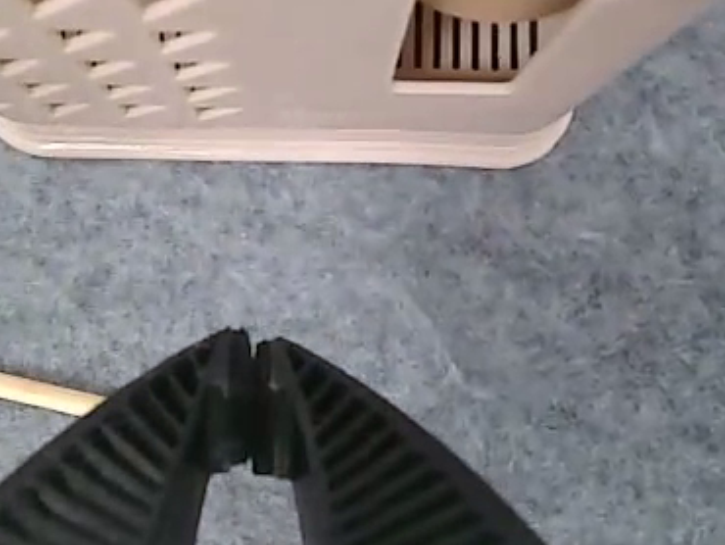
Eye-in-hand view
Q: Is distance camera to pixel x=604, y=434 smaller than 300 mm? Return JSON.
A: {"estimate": true}
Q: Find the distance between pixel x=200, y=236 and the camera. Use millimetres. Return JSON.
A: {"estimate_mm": 210}
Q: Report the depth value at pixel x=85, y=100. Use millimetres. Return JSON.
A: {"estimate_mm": 172}
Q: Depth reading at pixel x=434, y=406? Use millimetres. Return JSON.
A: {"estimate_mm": 209}
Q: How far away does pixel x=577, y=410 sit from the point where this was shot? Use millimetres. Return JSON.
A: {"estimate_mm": 210}
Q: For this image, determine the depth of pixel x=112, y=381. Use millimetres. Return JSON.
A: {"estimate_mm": 207}
